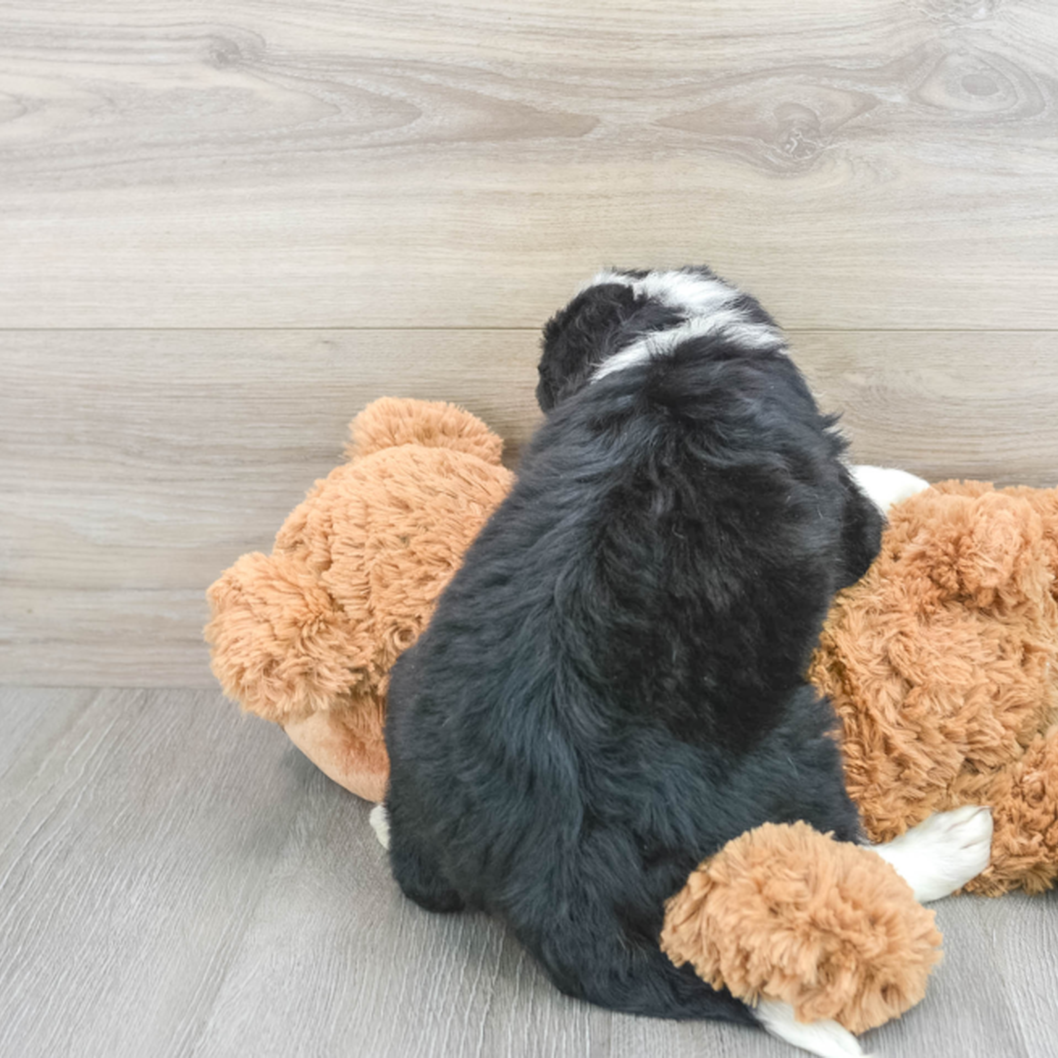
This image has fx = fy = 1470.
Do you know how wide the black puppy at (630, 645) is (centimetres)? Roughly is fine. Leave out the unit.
15

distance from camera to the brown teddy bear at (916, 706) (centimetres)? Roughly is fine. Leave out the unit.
59

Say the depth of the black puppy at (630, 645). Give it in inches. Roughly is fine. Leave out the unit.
21

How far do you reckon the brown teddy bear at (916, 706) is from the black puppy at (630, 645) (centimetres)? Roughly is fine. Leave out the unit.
13

